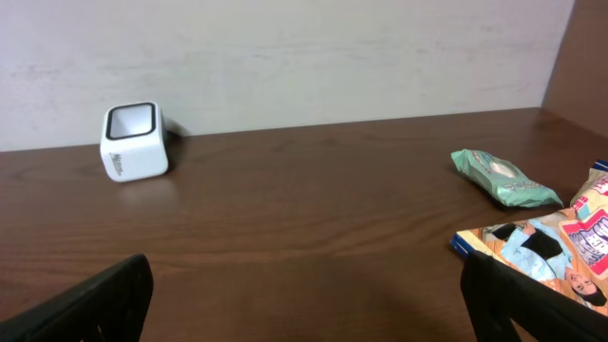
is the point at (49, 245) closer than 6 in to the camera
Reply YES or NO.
NO
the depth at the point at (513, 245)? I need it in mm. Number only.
264
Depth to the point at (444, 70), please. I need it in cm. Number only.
58.1
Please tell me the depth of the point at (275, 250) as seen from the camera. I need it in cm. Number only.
33.3
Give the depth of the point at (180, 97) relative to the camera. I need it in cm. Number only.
56.9
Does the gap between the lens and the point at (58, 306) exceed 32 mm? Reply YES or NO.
YES
